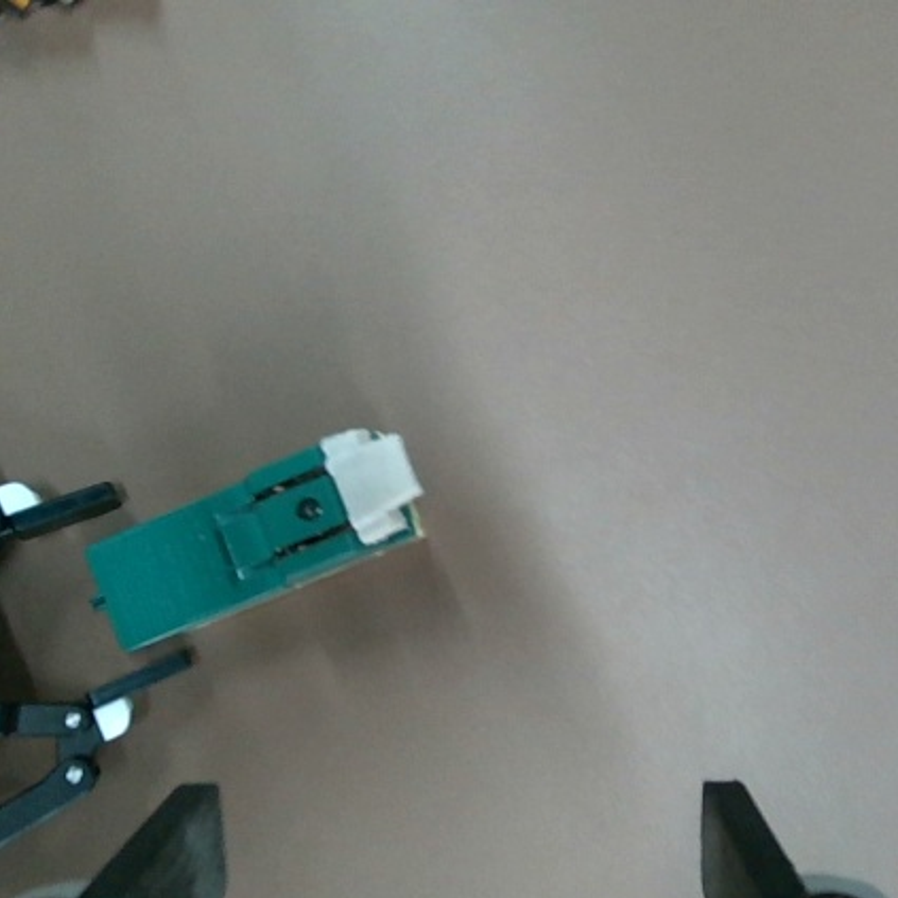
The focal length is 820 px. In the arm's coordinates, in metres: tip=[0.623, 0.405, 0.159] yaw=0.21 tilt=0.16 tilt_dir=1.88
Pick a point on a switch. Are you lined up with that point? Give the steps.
Switch: at (253, 548)
Going straight down, the gripper lands at: (490, 678)
Offset right in the image ≈ -0.086 m
Offset up in the image ≈ 0.054 m
Image right, in the arm's axes = (cos(yaw), sin(yaw)) = (cos(0.21), sin(0.21)) = (0.978, 0.208)
Image up, in the arm's axes = (-sin(yaw), cos(yaw)) = (-0.208, 0.978)
Move = offset right · image right + offset up · image up = -0.086 · (0.978, 0.208) + 0.054 · (-0.208, 0.978) = (-0.095, 0.035) m
New position = tip + move = (0.623, 0.405) + (-0.095, 0.035) = (0.528, 0.440) m
Distance to move = √((-0.095)² + 0.035²) = 0.101 m
Lined up (within 0.02 m)? 0.101 ≥ 0.02, so no
